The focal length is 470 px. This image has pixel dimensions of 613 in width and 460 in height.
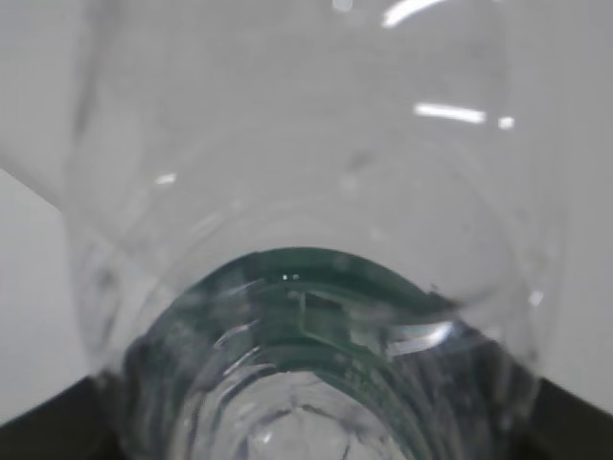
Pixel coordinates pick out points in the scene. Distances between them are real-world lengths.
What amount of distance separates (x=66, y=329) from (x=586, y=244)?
423mm

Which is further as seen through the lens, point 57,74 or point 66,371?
point 57,74

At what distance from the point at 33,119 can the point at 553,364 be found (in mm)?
545

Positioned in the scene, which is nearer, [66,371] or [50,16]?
[66,371]

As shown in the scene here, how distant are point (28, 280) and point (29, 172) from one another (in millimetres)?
155

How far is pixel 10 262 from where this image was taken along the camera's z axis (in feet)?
1.217

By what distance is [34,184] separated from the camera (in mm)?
473

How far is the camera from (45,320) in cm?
34.1

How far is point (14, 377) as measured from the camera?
0.290 meters

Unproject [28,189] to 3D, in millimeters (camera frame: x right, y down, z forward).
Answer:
(-278, -24, 470)

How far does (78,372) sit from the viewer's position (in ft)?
1.051

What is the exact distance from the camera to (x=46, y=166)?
0.470m

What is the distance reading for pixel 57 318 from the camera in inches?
13.77

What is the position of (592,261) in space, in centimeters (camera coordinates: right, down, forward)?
(24.5, 4.1, 40.9)

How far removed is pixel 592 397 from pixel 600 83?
281 millimetres

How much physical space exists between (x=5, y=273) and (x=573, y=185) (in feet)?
1.493

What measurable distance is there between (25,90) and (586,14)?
498 millimetres

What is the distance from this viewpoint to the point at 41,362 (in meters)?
0.310

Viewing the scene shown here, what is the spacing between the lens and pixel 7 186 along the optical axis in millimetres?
456

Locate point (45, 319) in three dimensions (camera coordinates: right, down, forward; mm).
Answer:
(-190, 77, 342)
